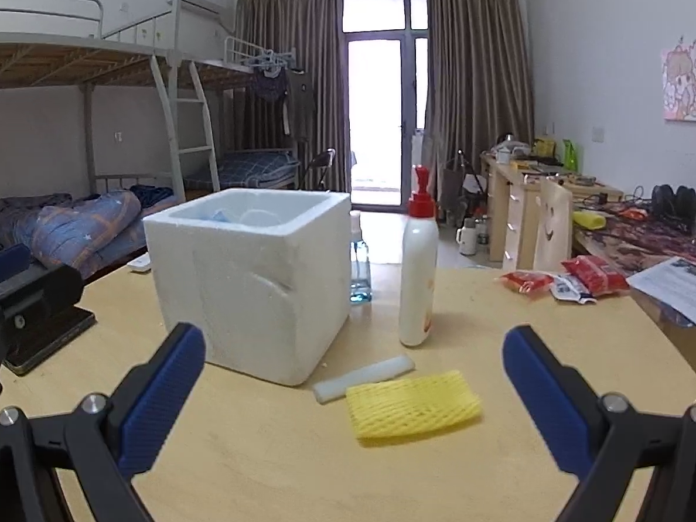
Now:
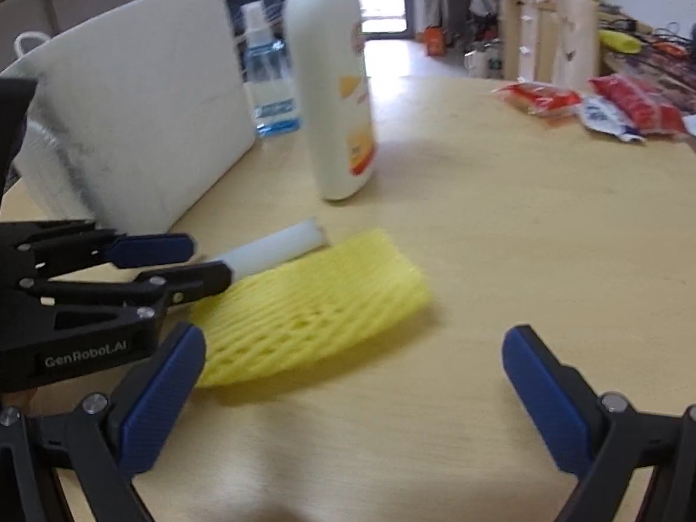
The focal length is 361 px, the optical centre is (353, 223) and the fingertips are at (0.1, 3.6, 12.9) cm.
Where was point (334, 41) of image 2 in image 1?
[429, 260]
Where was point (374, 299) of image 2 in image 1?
[457, 408]
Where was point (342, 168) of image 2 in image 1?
[420, 328]
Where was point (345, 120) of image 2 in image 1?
[426, 301]
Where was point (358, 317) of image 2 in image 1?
[448, 415]
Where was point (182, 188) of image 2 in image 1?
[328, 334]
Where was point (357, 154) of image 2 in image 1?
[427, 321]
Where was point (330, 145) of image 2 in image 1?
[415, 314]
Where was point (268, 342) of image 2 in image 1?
[404, 420]
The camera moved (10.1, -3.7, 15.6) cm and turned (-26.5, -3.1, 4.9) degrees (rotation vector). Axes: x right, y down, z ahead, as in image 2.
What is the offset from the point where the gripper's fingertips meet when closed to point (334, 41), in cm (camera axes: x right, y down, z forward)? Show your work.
Match in image 1: (429, 260)
Lens distortion: noticeable, but triangulation still works here
Corrected for the turn = (429, 260) rotated by (26.5, 3.1, -4.9) degrees = (451, 78)
Parallax in x = 451 − 334 = 117 px
Pixels from centre = 451 − 353 = 98 px
Depth = (focal length × move right − pixels from centre × move ahead) / parallax = (361 × 10.1 − 98 × 15.6) / 117 = (3646.1 − 1528.8) / 117 = 2117.3 / 117 = 18.1 cm
Right of the camera ≈ -1.1 cm
Down from the camera ≈ -10.0 cm
Offset = (right, down, depth) − fingertips = (-1.1, -10.0, 18.1) − (0.1, 3.6, 12.9) = (-1.2, -13.6, 5.2) cm
Between the fingers? no
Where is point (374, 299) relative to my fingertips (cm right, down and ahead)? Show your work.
Match in image 1: (457, 408)
Lens distortion: too large to triangulate
Depth ≈ 16.1 cm
Right of the camera = (x − centre x) × depth / focal length = (374 − 353) × 16.1 / 361 = 0.9 cm
Down from the camera = (y − centre y) × depth / focal length = (299 − 223) × 16.1 / 361 = 3.4 cm
Offset = (right, down, depth) − fingertips = (0.9, 3.4, 16.1) − (0.1, 3.6, 12.9) = (0.8, -0.2, 3.2) cm
Between the fingers? no
